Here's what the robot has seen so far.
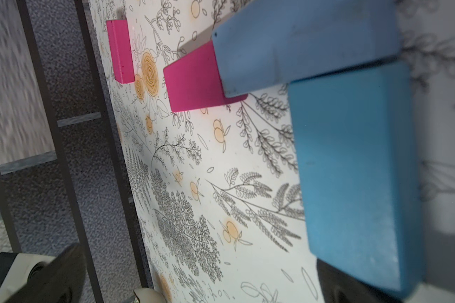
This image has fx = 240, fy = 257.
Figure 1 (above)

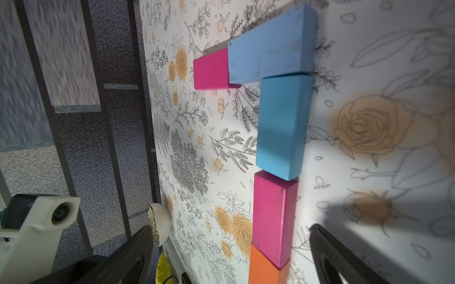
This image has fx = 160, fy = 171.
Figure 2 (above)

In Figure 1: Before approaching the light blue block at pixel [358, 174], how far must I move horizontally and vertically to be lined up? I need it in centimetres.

right: 4.6 cm / up: 4.4 cm

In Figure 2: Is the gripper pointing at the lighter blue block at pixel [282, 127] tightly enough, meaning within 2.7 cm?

nope

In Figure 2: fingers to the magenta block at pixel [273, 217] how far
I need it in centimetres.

approximately 3.6 cm

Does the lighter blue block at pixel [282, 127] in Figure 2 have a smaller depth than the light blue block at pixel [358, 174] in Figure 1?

nope

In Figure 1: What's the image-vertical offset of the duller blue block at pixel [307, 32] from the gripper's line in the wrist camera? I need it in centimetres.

up: 7.8 cm

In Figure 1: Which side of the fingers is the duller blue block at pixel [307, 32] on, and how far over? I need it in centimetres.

right: 3.2 cm

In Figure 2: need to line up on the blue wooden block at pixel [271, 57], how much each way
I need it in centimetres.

right: 2.4 cm / up: 8.8 cm

